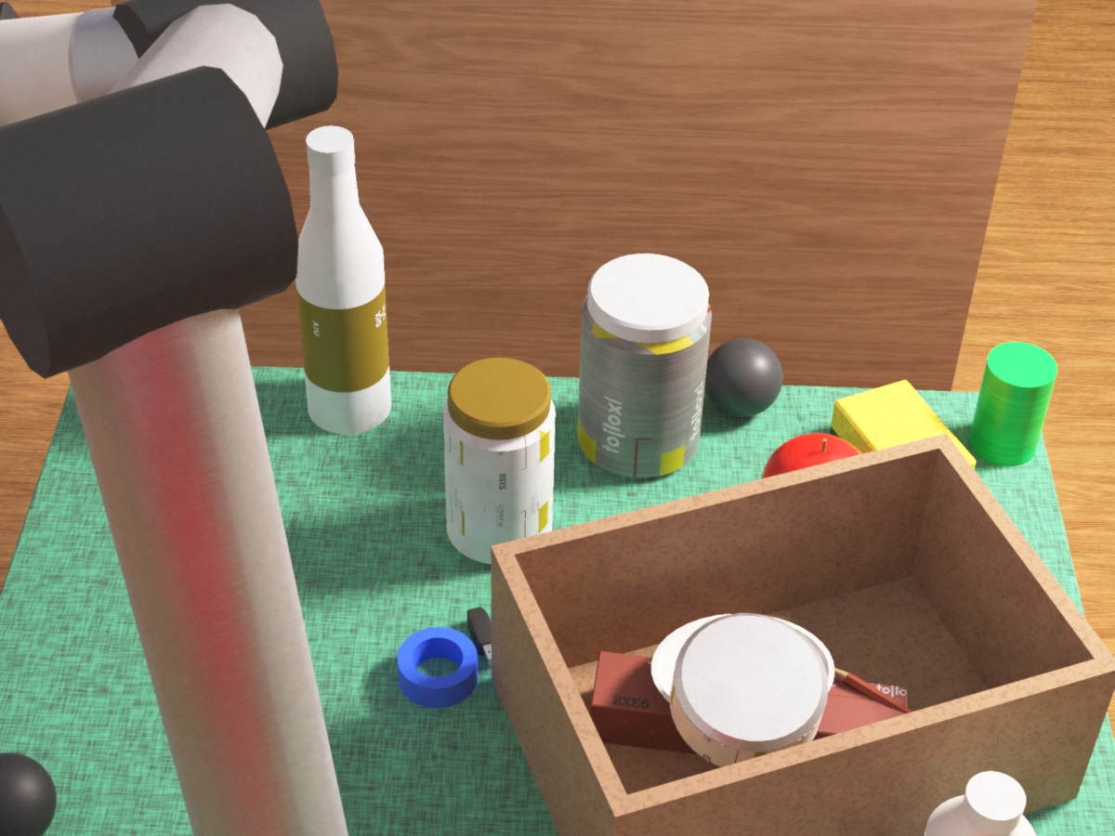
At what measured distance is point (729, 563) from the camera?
1160mm

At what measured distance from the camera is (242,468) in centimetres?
66.7

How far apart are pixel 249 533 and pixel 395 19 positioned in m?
0.881

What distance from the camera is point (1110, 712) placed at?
7.061 ft

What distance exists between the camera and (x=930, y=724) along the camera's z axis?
3.279 feet

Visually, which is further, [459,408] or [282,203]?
[459,408]

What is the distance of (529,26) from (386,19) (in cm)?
11.4

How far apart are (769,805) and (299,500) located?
17.06 inches

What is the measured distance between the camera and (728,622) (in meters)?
1.042

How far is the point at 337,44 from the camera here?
1.501 meters

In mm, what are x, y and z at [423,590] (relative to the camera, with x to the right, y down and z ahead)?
(-88, 113, 1223)

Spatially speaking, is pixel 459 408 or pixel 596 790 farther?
pixel 459 408

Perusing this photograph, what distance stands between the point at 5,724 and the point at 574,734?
373 millimetres

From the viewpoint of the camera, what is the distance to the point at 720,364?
4.333ft

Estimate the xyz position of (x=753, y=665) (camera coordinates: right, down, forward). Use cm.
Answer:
(10.7, 13.6, 102.7)

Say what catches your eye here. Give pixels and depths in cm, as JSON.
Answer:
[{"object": "ball", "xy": [743, 377], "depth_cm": 131.3}, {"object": "cylinder", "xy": [1012, 403], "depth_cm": 128.1}]

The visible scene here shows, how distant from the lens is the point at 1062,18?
3.291m

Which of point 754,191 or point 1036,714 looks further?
point 754,191
